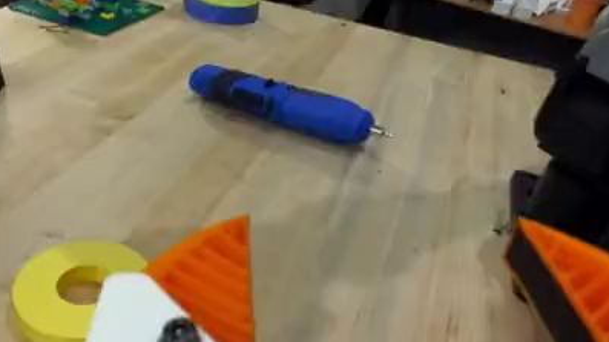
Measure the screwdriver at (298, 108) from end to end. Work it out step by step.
Physical size ≈ 22.7 cm
Opposite edges: (189, 76), (383, 134)
Size in pixels = sqrt((383 - 189)^2 + (134 - 76)^2) = 202 px
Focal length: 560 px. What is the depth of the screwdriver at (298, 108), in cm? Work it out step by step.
Distance = focal length * physical size / size in pixels = 560 * 22.7 / 202 = 62.9 cm
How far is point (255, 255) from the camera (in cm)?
43.2
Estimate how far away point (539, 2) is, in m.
1.73
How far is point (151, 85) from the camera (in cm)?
65.3
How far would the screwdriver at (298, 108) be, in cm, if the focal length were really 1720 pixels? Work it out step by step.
Distance = focal length * physical size / size in pixels = 1720 * 22.7 / 202 = 193.3 cm
